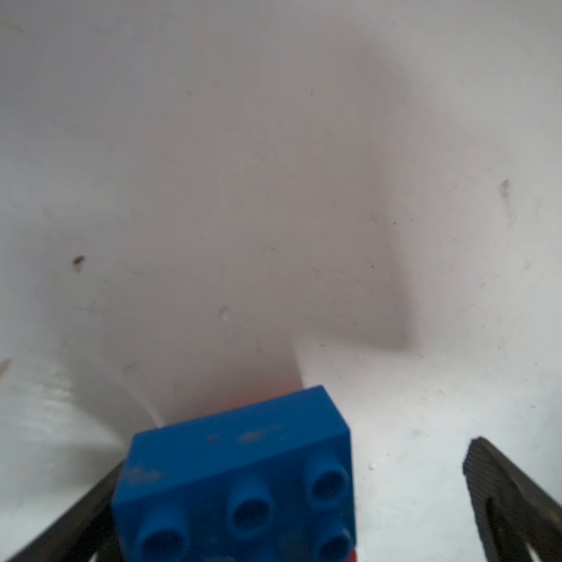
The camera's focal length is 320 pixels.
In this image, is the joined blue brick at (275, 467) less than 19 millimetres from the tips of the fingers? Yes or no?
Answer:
No.
